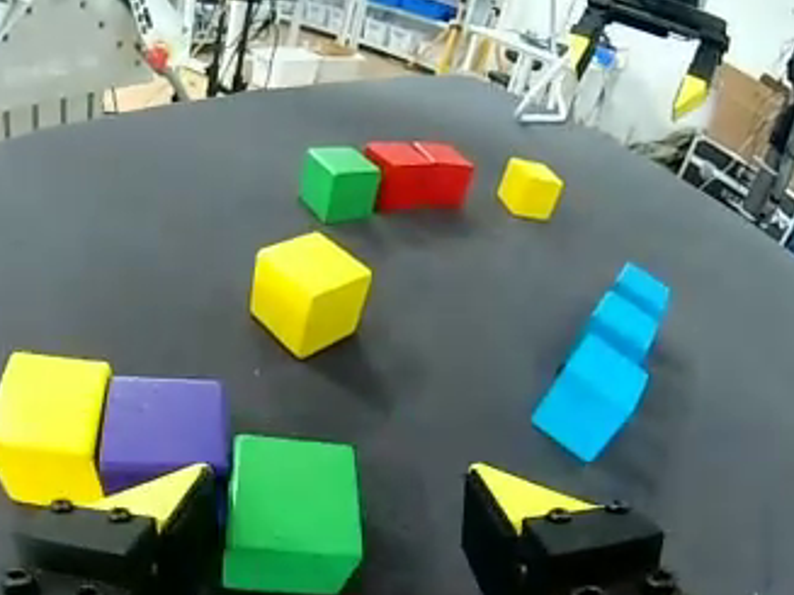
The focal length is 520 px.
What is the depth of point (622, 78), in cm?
349.5
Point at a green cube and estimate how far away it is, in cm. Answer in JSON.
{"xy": [297, 535], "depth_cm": 9.9}
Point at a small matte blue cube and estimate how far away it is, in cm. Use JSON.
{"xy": [593, 401], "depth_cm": 16.5}
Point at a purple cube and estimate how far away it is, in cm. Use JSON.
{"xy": [166, 426], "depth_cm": 11.2}
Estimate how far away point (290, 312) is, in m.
0.177
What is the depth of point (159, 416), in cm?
11.4
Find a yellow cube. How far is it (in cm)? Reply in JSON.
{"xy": [312, 282], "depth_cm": 17.2}
